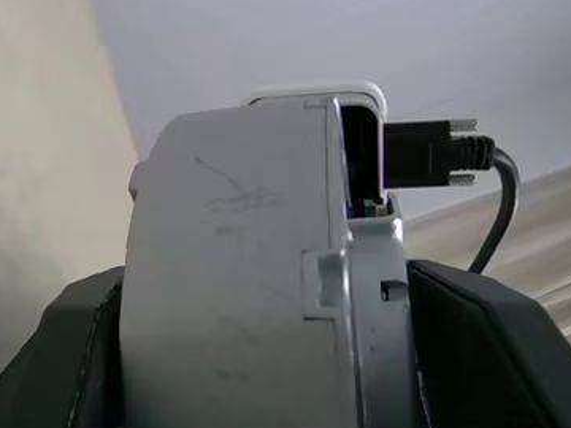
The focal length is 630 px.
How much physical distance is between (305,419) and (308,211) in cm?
2.7

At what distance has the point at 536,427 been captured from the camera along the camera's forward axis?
0.066 metres

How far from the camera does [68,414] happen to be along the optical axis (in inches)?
2.38

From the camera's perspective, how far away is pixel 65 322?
0.246 ft

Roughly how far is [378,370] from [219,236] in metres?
0.031

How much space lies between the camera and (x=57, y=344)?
0.071 m

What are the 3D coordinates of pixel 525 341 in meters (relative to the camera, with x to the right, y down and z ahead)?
(0.026, 0.014, 0.073)

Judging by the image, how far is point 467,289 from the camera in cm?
8.4

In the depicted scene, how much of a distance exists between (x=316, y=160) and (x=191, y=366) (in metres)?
0.036

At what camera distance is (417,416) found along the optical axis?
0.093 meters

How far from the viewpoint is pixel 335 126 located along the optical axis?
98mm

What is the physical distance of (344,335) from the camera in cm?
7.5

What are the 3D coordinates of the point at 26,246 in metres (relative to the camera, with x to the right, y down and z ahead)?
(-0.138, 0.017, 0.322)

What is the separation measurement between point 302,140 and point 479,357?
1.55 inches

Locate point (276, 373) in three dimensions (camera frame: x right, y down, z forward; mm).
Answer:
(-1, 19, 73)

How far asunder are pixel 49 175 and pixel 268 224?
348mm

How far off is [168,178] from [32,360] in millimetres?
34

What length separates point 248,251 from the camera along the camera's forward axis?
8.1 centimetres
